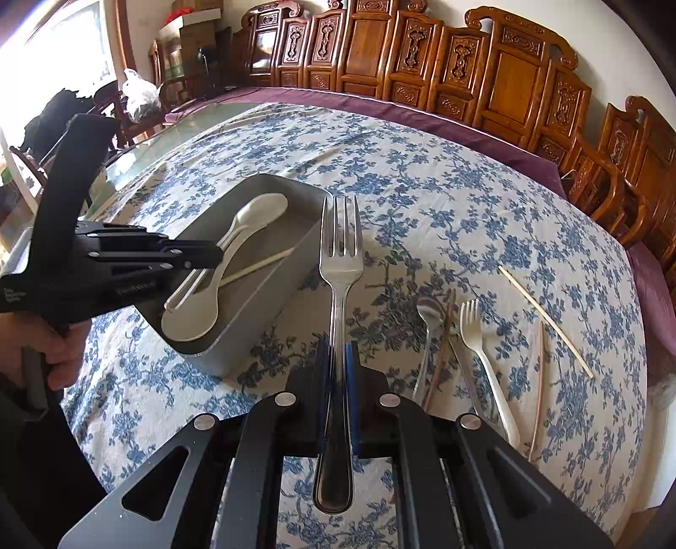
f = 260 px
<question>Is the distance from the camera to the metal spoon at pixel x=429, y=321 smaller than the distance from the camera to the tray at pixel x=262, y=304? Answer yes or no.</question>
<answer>no</answer>
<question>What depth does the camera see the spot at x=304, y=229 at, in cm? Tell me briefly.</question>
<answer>The spot at x=304, y=229 sits 29.3 centimeters from the camera.</answer>
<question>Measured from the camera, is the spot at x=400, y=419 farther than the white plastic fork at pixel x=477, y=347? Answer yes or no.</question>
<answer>no</answer>
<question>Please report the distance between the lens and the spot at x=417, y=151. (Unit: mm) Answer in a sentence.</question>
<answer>The distance between the lens and the spot at x=417, y=151 is 426 millimeters.</answer>
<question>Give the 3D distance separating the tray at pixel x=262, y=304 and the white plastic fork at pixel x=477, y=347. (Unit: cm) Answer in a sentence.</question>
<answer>From the tray at pixel x=262, y=304 to the white plastic fork at pixel x=477, y=347 it is 19.6 centimeters.</answer>
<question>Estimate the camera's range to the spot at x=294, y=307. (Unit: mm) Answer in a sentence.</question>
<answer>Seen from the camera, the spot at x=294, y=307 lies at a depth of 242 millimeters.</answer>
